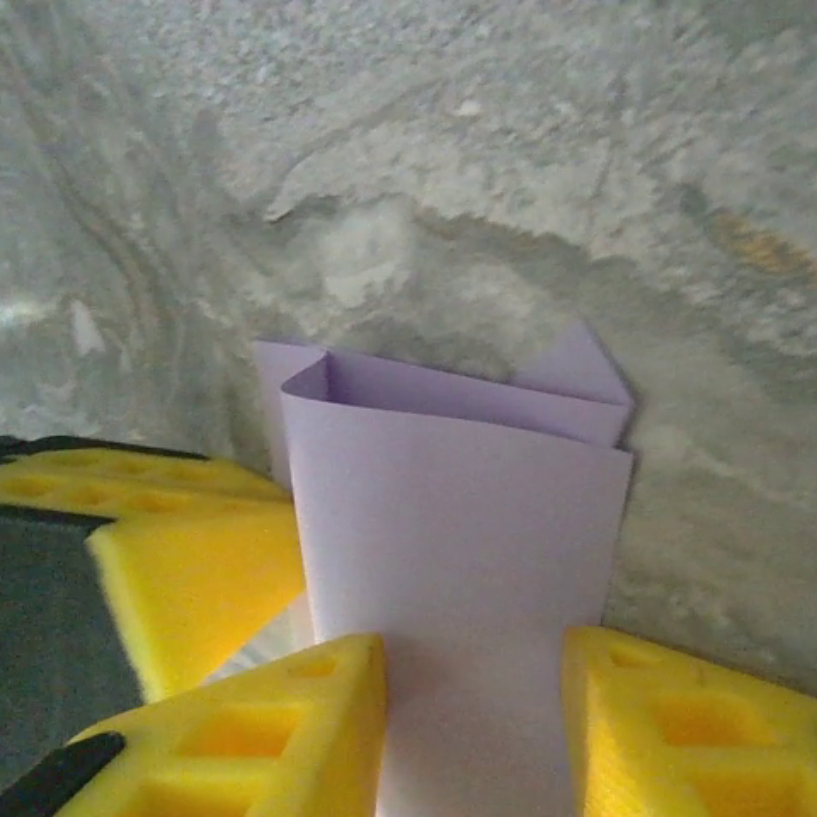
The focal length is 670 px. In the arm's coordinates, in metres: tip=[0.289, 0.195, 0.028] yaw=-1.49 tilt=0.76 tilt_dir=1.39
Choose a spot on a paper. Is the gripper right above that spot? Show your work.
Paper: at (458, 501)
Going straight down, the gripper lands at: (490, 649)
Error right in the image ≈ -0.003 m
Error up in the image ≈ 0.023 m
Image right, in the arm's axes = (cos(yaw), sin(yaw)) = (cos(-1.49), sin(-1.49)) = (0.081, -0.997)
Image up, in the arm's axes = (-sin(yaw), cos(yaw)) = (0.997, 0.081)
Move = error right × image right + error up × image up = -0.003 × (0.081, -0.997) + 0.023 × (0.997, 0.081) = (0.023, 0.005) m
Target = tip + move = (0.289, 0.195) + (0.023, 0.005) = (0.312, 0.200) m
Distance to move = √(0.023² + 0.005²) = 0.024 m
Lined up (within 0.02 m)? 0.024 ≥ 0.02, so no
